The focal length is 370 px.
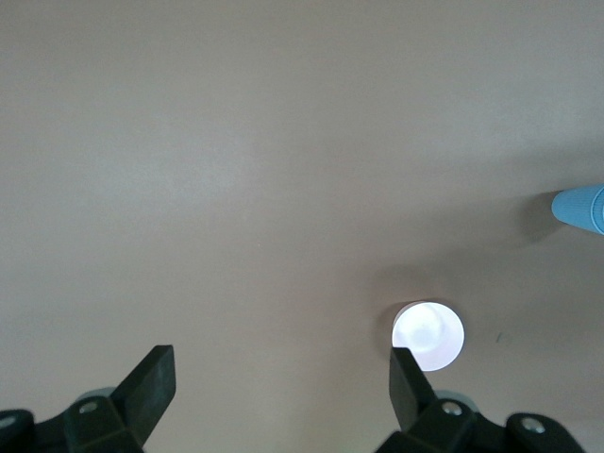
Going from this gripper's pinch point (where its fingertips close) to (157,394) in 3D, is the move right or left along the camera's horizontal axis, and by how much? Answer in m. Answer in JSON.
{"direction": "left", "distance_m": 0.045}

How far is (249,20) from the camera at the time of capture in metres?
0.589

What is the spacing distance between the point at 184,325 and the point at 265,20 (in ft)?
1.760

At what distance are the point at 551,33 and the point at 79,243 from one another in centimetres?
86.5

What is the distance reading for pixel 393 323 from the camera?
64.6 cm

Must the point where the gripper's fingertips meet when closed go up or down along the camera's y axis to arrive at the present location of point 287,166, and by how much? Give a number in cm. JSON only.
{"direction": "up", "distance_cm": 17.0}

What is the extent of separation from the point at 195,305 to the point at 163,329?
0.249 feet

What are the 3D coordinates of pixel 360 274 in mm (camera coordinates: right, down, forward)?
(96, 76, 637)

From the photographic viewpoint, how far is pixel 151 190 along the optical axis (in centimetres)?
62.5

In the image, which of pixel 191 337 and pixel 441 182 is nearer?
pixel 441 182

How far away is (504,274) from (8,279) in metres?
0.877

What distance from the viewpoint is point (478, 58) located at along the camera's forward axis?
1.937ft

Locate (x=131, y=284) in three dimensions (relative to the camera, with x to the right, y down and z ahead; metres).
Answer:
(-0.307, 0.096, 0.646)

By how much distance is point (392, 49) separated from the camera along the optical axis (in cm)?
59.1

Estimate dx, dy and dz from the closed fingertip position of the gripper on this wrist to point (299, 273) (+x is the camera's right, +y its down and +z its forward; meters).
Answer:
(0.001, 0.012, 0.474)

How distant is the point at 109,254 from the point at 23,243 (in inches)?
6.08

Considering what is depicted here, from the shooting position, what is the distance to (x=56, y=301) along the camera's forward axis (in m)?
0.652

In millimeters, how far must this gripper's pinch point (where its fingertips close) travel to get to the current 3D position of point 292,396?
557

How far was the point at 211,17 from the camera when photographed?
59.0cm

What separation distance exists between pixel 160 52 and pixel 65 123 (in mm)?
203

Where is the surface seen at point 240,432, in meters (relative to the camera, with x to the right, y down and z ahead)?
(-0.121, 0.376, 0.676)

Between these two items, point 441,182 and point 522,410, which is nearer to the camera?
point 441,182

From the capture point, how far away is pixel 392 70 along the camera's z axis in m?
0.595

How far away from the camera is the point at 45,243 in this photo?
64.0 cm
